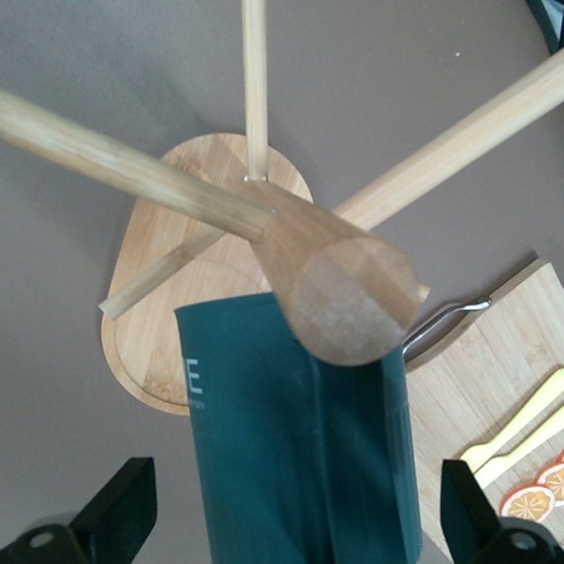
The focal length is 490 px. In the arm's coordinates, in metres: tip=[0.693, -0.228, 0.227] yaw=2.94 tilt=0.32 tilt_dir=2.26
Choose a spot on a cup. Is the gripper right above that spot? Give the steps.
Cup: pixel (296, 500)
Going straight down, the gripper lands at: (298, 487)
Error right in the picture: about -0.006 m
Error up in the picture: about 0.021 m (measured parallel to the ground, though from here the point appears below the landing spot)
Picture right, in the arm's axes = (cos(yaw), sin(yaw)) = (cos(2.94), sin(2.94)) = (-0.980, 0.200)
Picture up, in the arm's axes = (-sin(yaw), cos(yaw)) = (-0.200, -0.980)
Move = error right * picture right + error up * picture up = -0.006 * (-0.980, 0.200) + 0.021 * (-0.200, -0.980) = (0.002, -0.022) m
New position = tip + move = (0.693, -0.228) + (0.002, -0.022) = (0.695, -0.250) m
Distance to move = sqrt(0.002^2 + (-0.022)^2) = 0.022 m
Lined up (within 0.02 m)? 0.022 >= 0.02, so no
